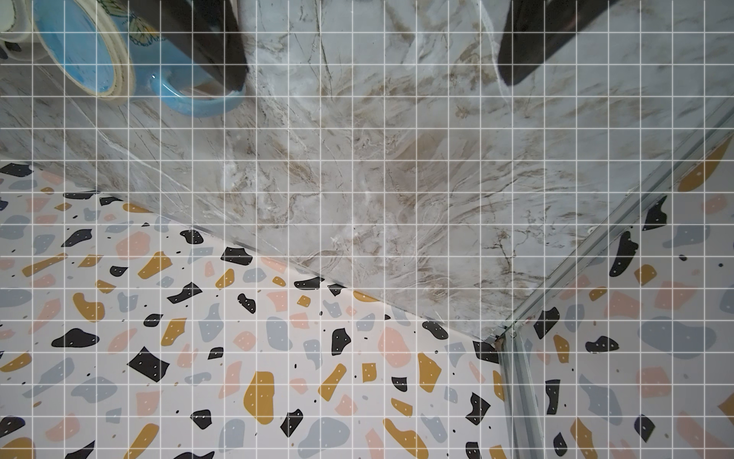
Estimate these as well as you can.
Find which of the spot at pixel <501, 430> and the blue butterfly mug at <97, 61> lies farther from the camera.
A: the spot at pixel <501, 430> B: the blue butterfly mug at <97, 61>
A
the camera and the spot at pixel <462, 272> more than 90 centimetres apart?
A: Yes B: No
B
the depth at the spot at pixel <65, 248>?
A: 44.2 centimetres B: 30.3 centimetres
A
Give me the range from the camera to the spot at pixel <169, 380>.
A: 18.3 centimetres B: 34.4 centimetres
B
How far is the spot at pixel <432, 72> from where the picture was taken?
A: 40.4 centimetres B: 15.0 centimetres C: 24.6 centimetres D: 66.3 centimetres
C
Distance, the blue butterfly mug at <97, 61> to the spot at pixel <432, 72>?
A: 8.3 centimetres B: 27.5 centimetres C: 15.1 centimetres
B
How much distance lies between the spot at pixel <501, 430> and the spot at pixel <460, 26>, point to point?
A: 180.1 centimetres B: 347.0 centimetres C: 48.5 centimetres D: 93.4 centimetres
C
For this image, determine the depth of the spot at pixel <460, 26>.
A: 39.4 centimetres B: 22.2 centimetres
B
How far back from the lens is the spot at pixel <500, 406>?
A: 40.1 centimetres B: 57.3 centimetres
A
